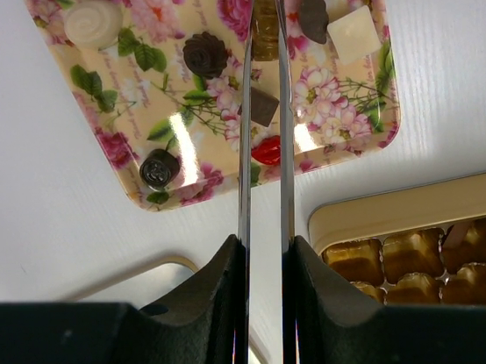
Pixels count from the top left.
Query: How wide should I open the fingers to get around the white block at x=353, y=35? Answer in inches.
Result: I'd put it at 1.0 inches.
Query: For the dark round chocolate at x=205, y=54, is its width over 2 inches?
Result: No
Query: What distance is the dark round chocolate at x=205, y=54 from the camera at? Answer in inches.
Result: Its depth is about 8.6 inches.
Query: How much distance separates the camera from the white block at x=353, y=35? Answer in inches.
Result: Its depth is about 8.4 inches.
